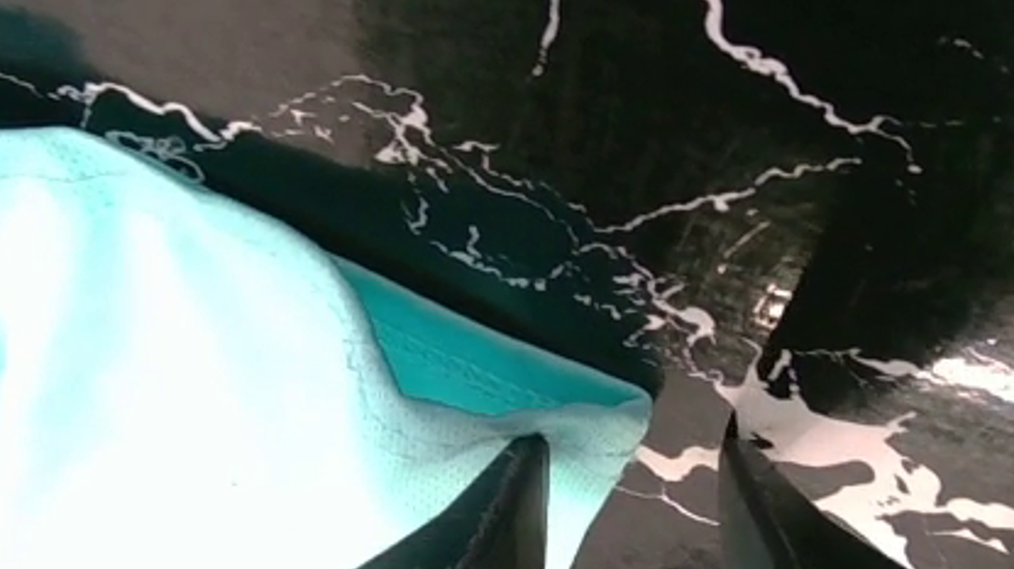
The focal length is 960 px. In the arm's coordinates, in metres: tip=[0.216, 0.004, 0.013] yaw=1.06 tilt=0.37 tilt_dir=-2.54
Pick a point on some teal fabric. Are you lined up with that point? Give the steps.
Teal fabric: at (135, 404)
Going straight down, the gripper lands at: (633, 459)
Gap right in the picture ≈ -0.095 m
Gap up in the picture ≈ -0.011 m, ignoring height (the point only appears above the landing spot because of the viewpoint)
Picture right, in the arm's axes = (cos(yaw), sin(yaw)) = (cos(1.06), sin(1.06)) = (0.489, 0.872)
Picture up, in the arm's axes = (-sin(yaw), cos(yaw)) = (-0.872, 0.489)
Move = gap right × picture right + gap up × picture up = -0.095 × (0.489, 0.872) + (-0.011) × (-0.872, 0.489) = (-0.037, -0.088) m
Goal = tip + move = (0.216, 0.004) + (-0.037, -0.088) = (0.179, -0.084) m
Distance to move = √((-0.037)² + (-0.088)²) = 0.095 m
Lined up (within 0.02 m)? 0.095 ≥ 0.02, so no
